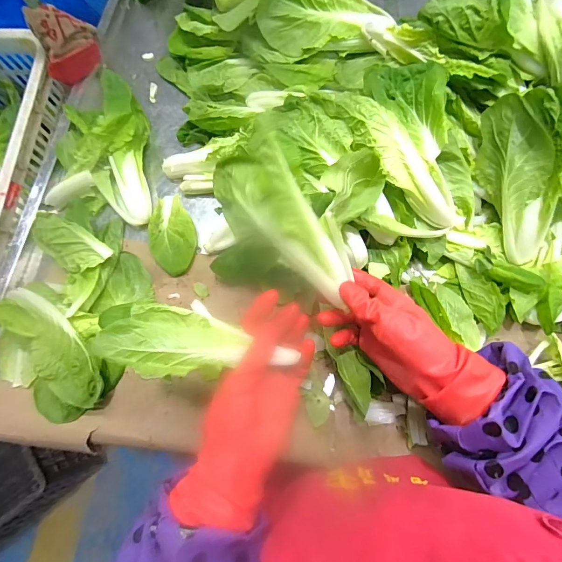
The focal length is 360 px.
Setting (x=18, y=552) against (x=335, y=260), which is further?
(x=18, y=552)

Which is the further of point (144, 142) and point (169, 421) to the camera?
point (144, 142)

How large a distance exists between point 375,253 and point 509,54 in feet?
1.017

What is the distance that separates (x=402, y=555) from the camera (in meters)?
0.195

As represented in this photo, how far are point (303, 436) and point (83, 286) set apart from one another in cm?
34.2

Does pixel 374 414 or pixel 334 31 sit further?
pixel 334 31

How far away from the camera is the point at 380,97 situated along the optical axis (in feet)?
1.411

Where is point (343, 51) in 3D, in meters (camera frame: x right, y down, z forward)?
(0.095, -0.345, 0.511)

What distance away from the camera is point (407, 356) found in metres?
0.297

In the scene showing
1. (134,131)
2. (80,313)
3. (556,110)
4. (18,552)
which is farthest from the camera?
(18,552)

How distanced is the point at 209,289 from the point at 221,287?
1.7 cm

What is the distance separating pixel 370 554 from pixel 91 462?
1232mm

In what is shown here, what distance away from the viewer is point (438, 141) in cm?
40.6

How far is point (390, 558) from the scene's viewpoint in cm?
19.6

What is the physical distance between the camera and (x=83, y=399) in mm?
447

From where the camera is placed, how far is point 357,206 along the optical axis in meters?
0.384

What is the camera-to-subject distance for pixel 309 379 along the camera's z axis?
457mm

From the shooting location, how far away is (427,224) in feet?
1.431

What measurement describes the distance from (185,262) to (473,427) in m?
0.395

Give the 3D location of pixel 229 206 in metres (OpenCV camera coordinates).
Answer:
(-0.048, -0.074, 0.353)

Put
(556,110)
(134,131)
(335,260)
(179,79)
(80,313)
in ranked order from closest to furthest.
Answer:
1. (335,260)
2. (556,110)
3. (80,313)
4. (134,131)
5. (179,79)

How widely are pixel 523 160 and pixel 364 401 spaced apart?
34.0 centimetres

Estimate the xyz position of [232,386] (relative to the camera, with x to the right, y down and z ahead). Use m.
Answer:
(-0.038, 0.087, 0.313)
